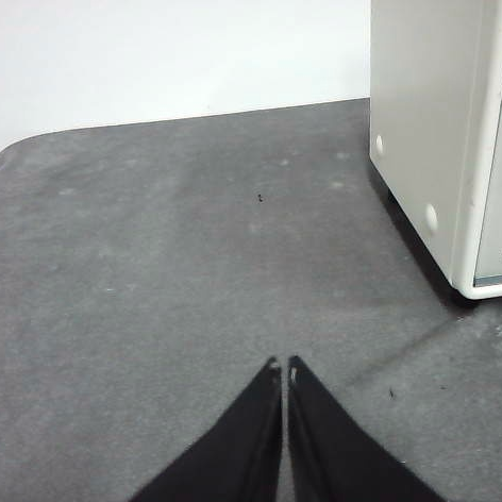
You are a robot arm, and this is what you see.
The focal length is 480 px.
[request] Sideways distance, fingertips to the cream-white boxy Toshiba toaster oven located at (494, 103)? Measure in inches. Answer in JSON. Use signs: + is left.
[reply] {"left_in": -3.5}
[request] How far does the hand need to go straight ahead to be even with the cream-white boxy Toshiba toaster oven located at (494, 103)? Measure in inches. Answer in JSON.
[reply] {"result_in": 4.1}
